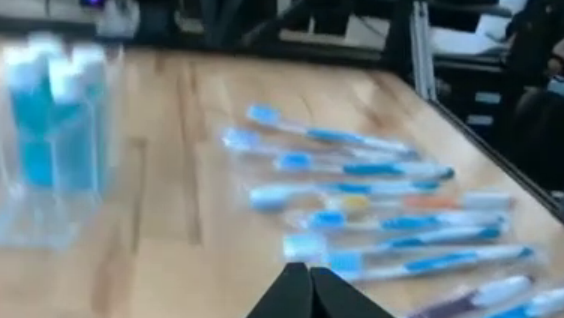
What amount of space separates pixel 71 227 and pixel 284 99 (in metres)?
0.320

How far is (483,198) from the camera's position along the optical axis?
39.7 cm

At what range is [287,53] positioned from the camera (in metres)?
0.728

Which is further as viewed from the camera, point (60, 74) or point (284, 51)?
point (284, 51)

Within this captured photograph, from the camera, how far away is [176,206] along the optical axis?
34.6cm

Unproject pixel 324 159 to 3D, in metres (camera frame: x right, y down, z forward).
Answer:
(0.038, 0.001, 0.441)

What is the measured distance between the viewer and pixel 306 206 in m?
0.365

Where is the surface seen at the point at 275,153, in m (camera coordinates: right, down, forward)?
(-0.007, -0.004, 0.437)

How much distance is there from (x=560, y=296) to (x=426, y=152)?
216 mm

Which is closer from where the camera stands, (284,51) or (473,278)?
(473,278)

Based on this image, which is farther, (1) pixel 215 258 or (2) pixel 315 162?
(2) pixel 315 162

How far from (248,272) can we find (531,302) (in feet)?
0.580

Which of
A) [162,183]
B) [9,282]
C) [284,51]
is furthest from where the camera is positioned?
[284,51]

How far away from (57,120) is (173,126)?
13.7 centimetres

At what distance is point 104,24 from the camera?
0.691 m

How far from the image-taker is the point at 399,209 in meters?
0.377

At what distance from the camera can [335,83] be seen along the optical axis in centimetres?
66.7

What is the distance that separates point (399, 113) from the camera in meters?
0.599

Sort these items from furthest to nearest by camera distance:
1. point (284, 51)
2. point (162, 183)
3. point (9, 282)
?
point (284, 51) > point (162, 183) > point (9, 282)

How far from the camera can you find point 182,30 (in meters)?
0.697

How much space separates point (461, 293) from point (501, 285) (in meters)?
0.030

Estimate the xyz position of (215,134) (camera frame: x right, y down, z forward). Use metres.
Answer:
(-0.063, -0.023, 0.458)

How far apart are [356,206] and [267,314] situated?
299 mm
